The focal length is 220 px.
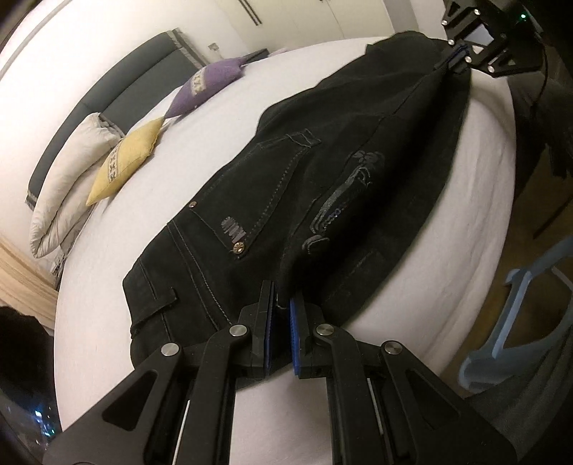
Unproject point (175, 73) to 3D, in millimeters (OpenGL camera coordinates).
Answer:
(-1014, 1480, -1465)

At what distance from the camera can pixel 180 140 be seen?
24.60 inches

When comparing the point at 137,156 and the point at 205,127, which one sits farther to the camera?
the point at 137,156

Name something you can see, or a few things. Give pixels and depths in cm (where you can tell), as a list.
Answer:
- purple cushion (206,83): 83.9 cm
- yellow cushion (123,163): 73.4 cm
- white bed (201,150)
- folded grey duvet (64,178)
- black pants (322,186)

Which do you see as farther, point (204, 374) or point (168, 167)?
point (168, 167)

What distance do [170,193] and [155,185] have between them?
0.466ft

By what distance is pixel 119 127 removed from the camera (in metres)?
1.359

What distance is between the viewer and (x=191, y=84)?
0.857 metres

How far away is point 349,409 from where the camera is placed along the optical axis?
0.145 ft

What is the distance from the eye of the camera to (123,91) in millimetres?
1253

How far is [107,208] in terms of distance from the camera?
2.514 ft

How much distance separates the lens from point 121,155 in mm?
744

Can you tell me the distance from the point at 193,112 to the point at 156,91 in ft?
4.000

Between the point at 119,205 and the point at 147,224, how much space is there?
406 millimetres

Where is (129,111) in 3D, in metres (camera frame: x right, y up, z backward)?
(-1.361, 1.063, -1.361)

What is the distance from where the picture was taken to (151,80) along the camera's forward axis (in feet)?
4.473

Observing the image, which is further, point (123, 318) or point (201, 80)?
point (201, 80)

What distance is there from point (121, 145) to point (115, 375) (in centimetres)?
99.4
